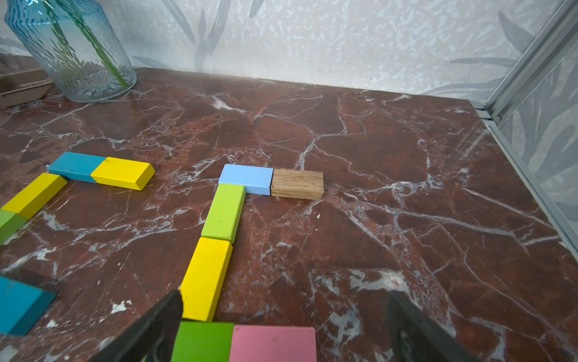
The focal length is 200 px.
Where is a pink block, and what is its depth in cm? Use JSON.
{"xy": [259, 343], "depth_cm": 14.7}
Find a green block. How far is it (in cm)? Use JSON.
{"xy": [221, 224], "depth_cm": 20.1}
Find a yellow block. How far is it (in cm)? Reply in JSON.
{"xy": [201, 284], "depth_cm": 16.8}
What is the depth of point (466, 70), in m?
0.368
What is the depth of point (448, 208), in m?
0.230
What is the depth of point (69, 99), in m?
0.363
